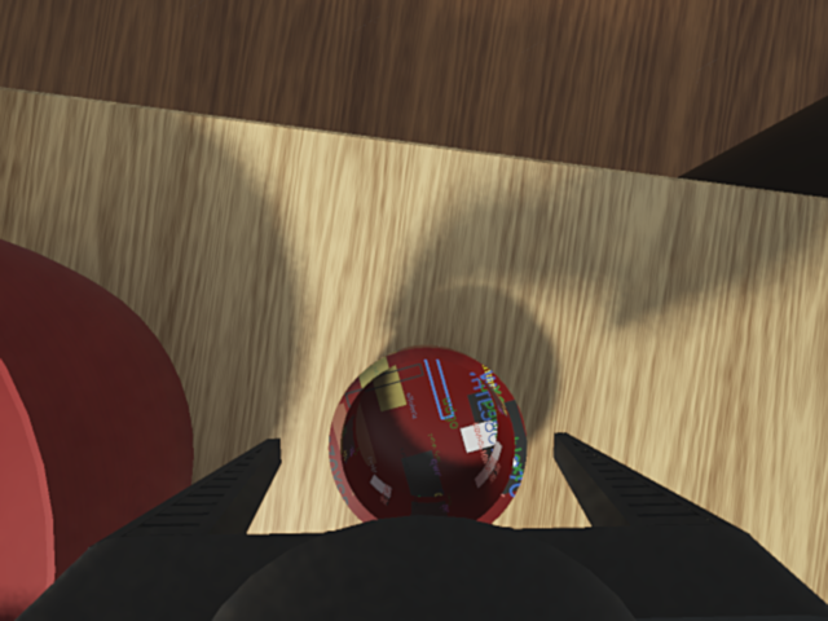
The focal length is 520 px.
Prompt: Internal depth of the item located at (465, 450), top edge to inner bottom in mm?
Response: 40

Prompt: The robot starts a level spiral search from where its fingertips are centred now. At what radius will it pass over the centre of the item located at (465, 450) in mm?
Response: 8

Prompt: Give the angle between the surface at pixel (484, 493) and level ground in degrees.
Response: 89

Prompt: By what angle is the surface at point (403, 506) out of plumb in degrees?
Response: 2

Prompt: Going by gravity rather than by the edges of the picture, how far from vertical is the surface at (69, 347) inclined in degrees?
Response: 2

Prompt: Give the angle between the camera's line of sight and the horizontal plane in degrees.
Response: 89

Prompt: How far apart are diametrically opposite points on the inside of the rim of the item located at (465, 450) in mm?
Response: 68

